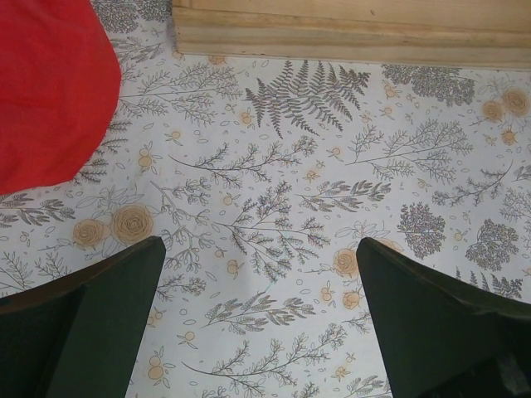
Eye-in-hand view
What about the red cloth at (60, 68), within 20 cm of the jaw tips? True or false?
false
